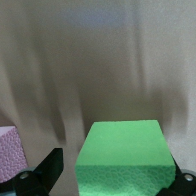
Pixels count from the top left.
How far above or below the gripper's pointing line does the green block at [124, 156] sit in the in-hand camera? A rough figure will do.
Shift 1 in up to line up.
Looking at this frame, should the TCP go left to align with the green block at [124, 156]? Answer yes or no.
No.
